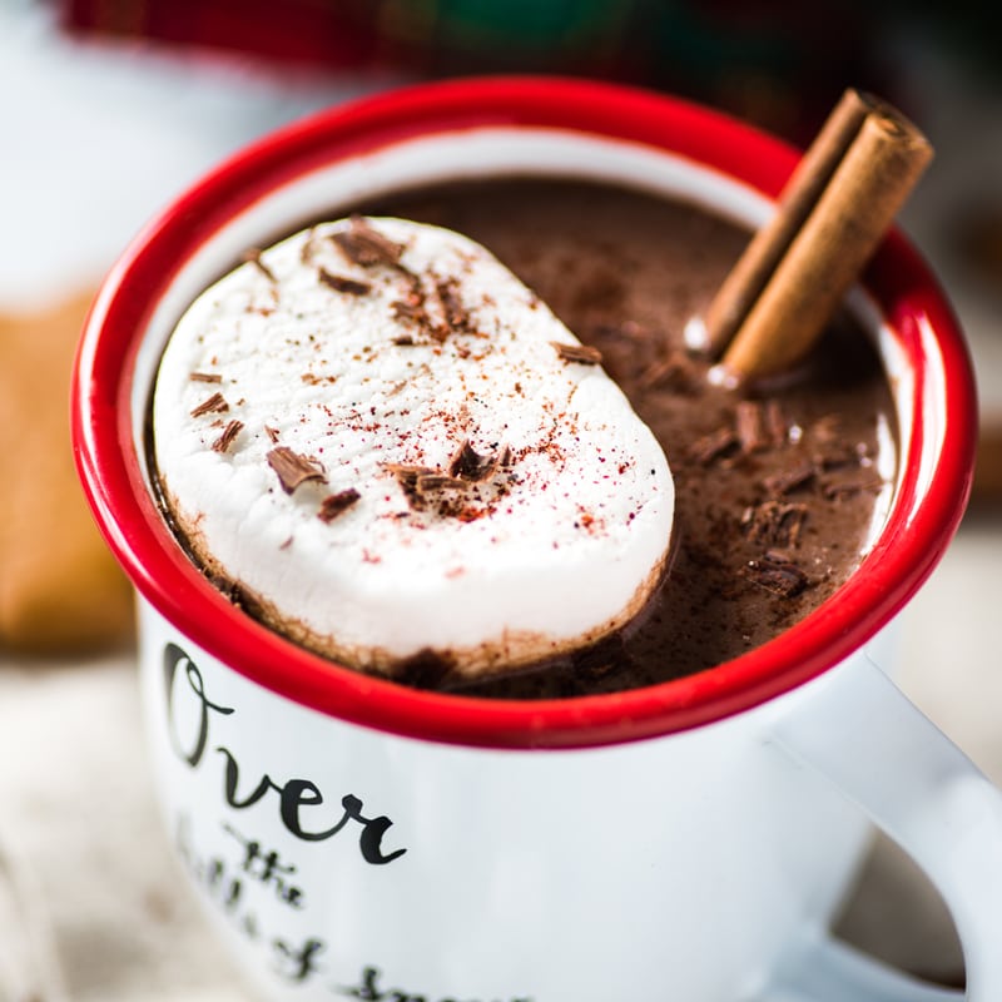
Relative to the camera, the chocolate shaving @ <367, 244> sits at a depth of 21.6 centimetres.
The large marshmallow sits 20.5 centimetres from the camera.
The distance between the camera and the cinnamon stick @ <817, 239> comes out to 22.3 centimetres.
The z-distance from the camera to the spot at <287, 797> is 20.0 centimetres.
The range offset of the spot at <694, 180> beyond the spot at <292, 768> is 4.3 centimetres.
